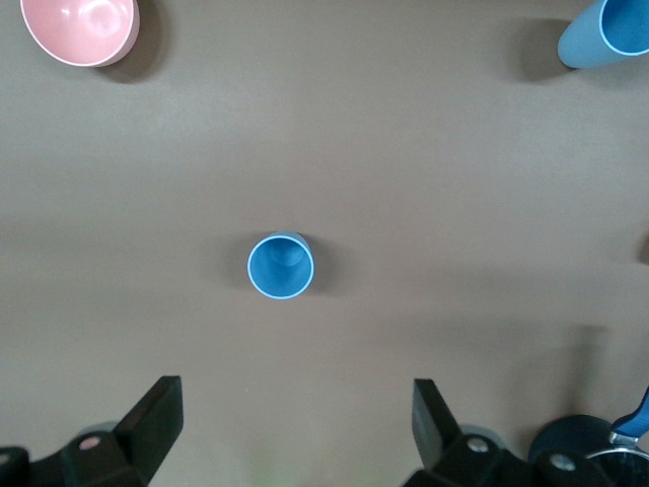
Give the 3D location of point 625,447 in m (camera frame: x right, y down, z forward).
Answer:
(0.397, 0.270, 0.519)

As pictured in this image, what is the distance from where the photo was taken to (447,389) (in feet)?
2.001

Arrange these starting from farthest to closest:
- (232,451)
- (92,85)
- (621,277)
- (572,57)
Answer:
(232,451) → (621,277) → (92,85) → (572,57)

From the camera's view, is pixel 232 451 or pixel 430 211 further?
pixel 232 451

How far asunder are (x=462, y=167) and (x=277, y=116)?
0.266m

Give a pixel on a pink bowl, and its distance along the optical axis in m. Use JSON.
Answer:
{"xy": [80, 29], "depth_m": 0.510}

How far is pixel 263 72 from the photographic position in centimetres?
52.5

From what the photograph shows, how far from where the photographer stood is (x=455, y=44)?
51.2 cm

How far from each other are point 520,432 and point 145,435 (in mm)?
667

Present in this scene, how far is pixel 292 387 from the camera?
0.616 meters

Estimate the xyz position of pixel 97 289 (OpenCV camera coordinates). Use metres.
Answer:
(-0.349, 0.068, 0.592)

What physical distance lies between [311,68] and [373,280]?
307 mm

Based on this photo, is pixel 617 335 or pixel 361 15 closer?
pixel 361 15

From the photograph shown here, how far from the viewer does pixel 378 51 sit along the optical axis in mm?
516

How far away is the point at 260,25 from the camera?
0.513 meters

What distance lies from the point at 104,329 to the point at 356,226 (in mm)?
420

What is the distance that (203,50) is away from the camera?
52.1cm

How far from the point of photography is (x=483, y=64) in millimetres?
516
